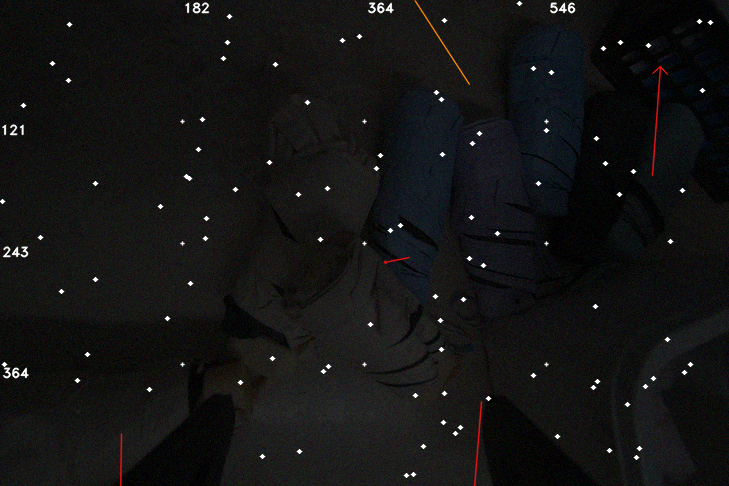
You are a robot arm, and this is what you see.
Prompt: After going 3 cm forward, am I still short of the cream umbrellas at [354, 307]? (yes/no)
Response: yes

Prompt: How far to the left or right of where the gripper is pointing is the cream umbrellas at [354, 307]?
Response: left: 0.4 cm

